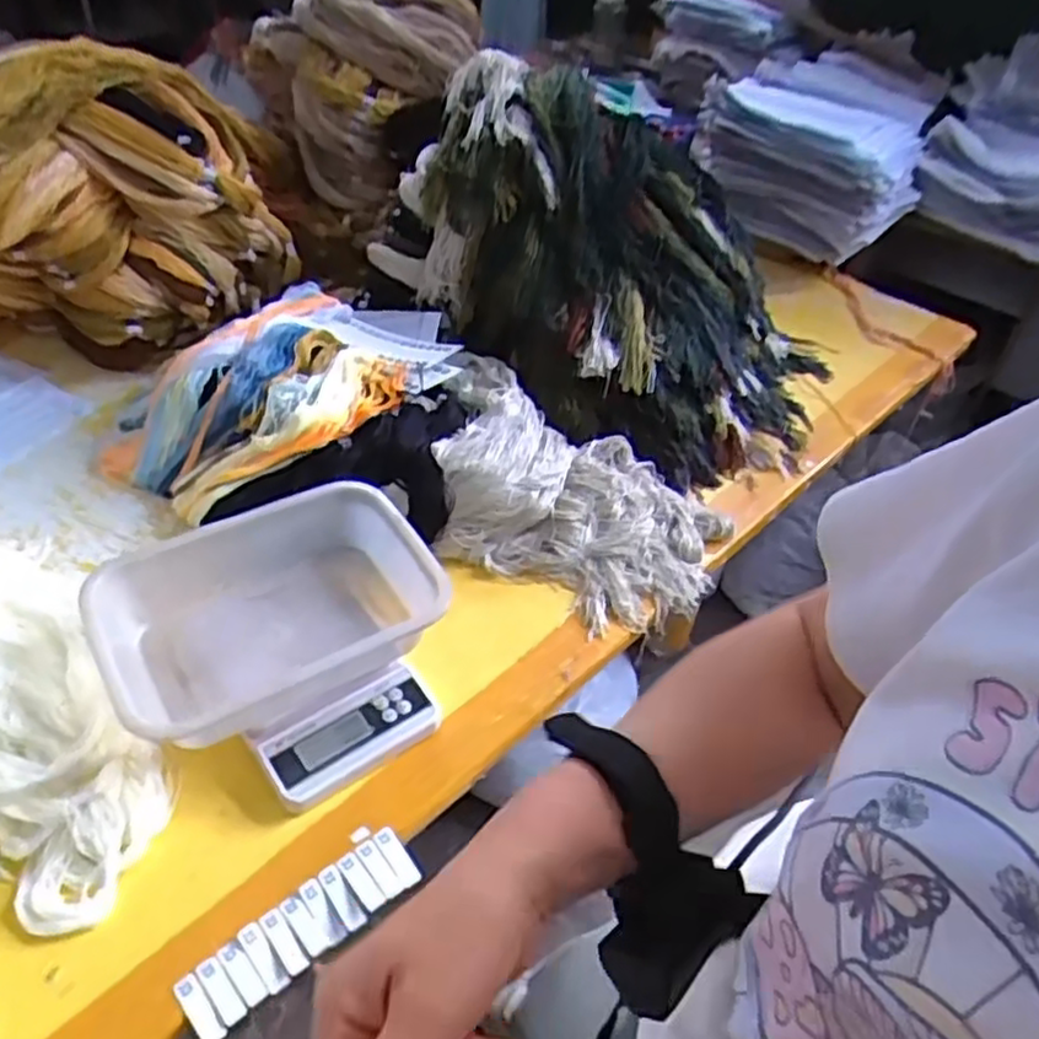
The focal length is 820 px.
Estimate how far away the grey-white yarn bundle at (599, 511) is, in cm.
91.2
